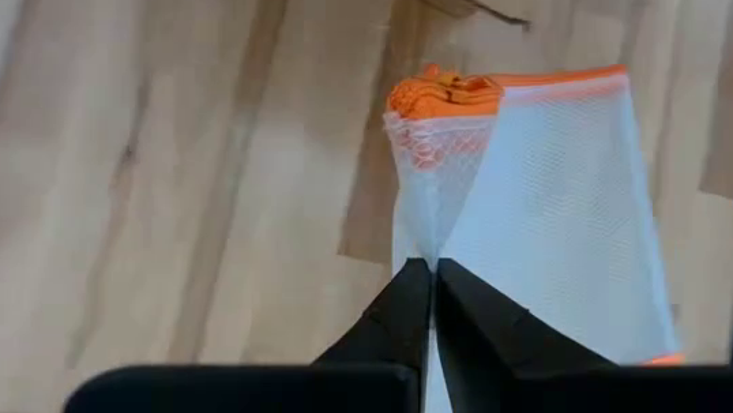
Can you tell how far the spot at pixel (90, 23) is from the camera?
27.7 cm

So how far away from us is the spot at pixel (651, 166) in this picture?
32.3 cm

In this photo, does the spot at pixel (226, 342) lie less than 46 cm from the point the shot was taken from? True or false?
True

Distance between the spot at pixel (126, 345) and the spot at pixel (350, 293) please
13.9 cm

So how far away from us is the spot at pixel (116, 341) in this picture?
27.4 cm

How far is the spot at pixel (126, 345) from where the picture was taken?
27.5 cm

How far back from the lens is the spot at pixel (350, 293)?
29.2 cm

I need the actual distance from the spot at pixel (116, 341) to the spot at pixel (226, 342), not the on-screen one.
6.4 cm

